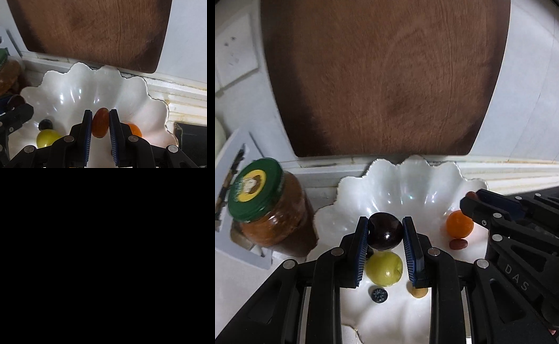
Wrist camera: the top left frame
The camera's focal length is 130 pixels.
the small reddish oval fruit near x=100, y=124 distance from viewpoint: 4.6 inches
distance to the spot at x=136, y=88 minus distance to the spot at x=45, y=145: 1.9 inches
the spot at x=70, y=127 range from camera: 9.5 inches
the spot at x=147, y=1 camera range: 4.4 inches
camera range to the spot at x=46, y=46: 8.9 inches
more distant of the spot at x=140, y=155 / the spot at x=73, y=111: The spot at x=73, y=111
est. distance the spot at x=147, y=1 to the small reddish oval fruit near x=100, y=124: 5.3 inches
